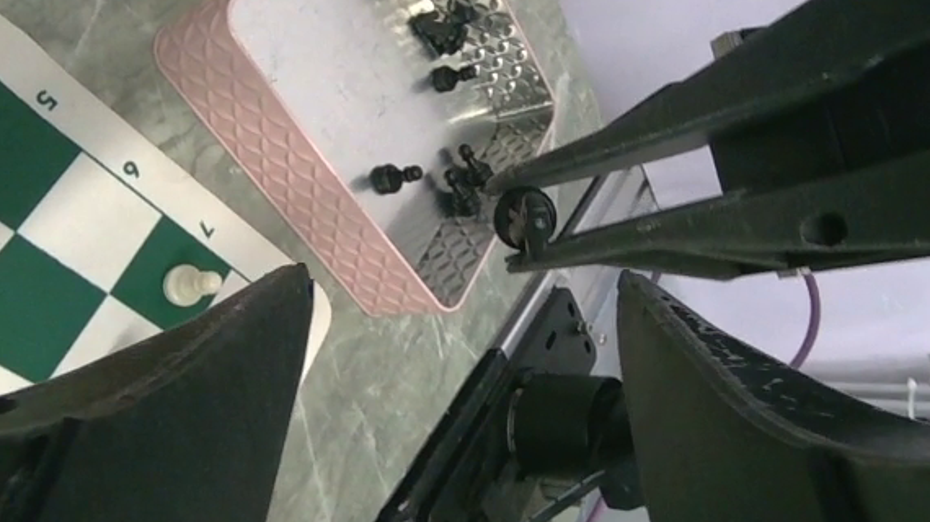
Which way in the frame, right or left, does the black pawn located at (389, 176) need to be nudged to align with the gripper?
right
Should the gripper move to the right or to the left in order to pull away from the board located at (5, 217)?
right
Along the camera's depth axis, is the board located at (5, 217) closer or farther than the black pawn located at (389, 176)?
closer
